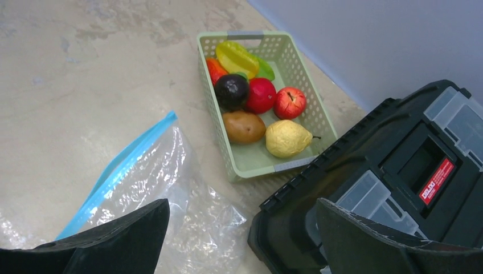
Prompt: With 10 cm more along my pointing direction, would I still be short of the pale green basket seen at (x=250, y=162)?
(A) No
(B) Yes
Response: (B)

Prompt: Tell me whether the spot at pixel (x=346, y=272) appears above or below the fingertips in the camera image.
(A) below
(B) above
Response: (A)

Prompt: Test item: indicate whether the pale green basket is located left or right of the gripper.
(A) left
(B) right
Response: (B)

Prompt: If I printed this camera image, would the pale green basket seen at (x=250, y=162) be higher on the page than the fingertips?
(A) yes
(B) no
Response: (A)

